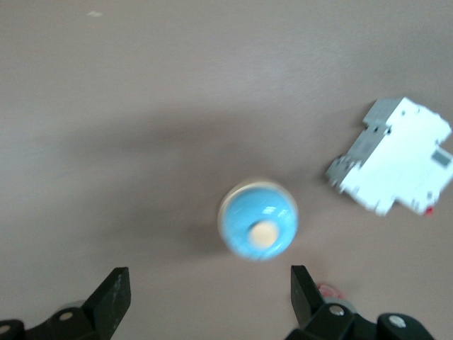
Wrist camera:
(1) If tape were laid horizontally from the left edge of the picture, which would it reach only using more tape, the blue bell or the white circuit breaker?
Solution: The white circuit breaker.
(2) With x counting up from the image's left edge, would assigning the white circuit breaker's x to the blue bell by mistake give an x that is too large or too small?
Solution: Too large.
